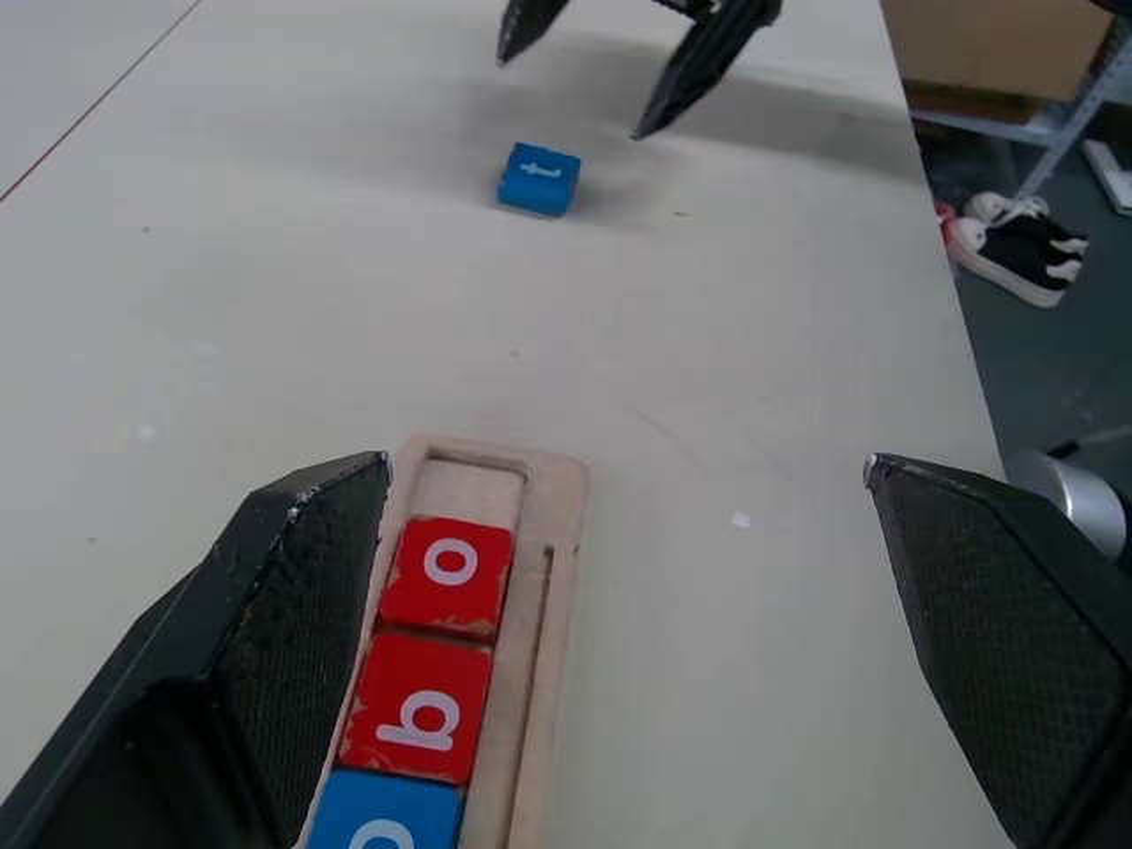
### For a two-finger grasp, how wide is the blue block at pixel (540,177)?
1.2 inches

